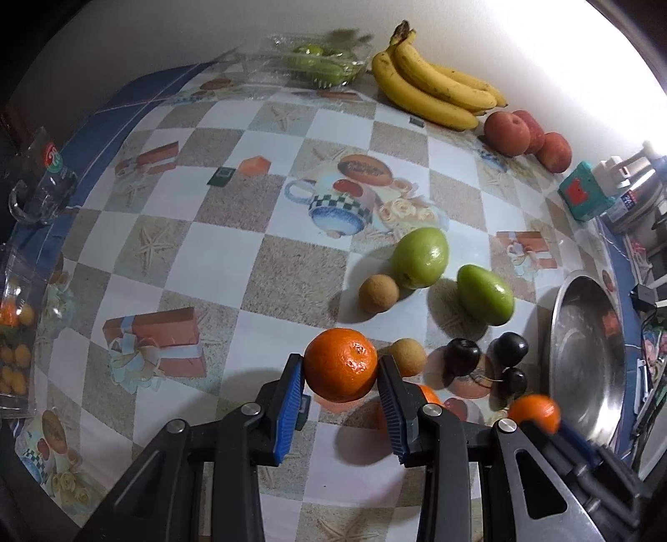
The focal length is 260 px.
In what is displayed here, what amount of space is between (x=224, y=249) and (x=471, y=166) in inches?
11.21

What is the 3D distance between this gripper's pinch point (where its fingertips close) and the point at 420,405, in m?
0.055

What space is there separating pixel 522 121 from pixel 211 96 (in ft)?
1.463

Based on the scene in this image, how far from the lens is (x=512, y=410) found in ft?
0.365

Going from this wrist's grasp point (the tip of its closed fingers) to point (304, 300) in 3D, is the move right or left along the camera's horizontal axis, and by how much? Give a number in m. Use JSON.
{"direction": "left", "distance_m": 0.022}

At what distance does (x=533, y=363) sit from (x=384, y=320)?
15.9 cm

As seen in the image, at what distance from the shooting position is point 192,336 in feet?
0.510

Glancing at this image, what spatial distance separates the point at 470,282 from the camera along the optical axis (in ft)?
0.560

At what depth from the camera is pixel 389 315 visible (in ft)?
0.593

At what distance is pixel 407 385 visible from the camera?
9.8 cm

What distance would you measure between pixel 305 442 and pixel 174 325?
12.1 cm

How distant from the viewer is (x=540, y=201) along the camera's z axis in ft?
0.858

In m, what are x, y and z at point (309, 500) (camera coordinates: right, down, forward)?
(-0.019, 0.139, 0.130)

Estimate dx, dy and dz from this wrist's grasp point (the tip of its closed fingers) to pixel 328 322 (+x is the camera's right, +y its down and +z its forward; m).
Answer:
(-0.006, -0.015, 0.043)

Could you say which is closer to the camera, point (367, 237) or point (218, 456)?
point (218, 456)

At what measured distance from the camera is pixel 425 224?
0.691ft

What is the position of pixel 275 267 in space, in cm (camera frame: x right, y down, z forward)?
(-4.5, -1.9, 18.1)

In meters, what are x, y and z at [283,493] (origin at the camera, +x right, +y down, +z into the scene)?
(-0.036, 0.132, 0.130)

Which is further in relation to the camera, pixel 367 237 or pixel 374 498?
pixel 367 237

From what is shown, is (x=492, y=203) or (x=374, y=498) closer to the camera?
(x=374, y=498)

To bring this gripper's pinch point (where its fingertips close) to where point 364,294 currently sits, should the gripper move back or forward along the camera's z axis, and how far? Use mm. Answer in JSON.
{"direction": "forward", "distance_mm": 34}

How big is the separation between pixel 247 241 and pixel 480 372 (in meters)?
0.209

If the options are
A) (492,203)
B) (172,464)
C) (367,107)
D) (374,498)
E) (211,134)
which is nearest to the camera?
(172,464)

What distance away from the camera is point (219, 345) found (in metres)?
0.157

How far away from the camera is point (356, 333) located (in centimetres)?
12.2

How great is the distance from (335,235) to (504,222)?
0.627ft

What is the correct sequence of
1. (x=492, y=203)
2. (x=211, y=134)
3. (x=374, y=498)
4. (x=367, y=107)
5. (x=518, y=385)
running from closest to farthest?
(x=374, y=498) < (x=518, y=385) < (x=211, y=134) < (x=492, y=203) < (x=367, y=107)
